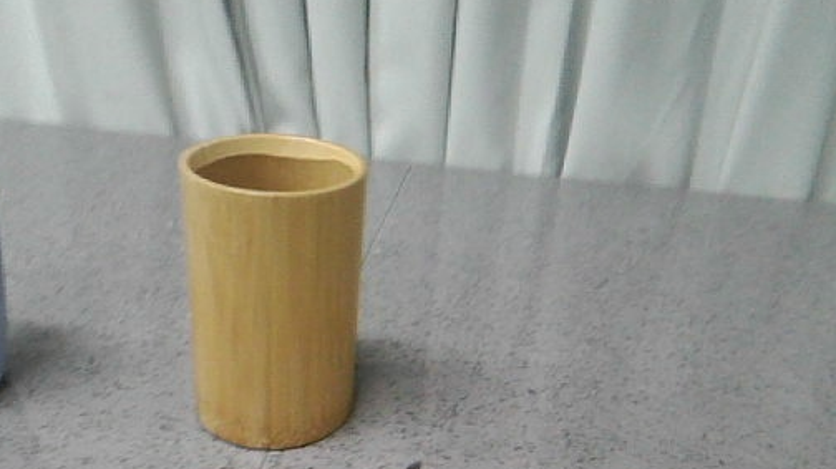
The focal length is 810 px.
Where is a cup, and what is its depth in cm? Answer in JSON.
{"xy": [272, 203], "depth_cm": 32.9}
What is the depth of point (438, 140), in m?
0.760
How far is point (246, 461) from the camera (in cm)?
38.5
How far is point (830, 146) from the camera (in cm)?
70.6
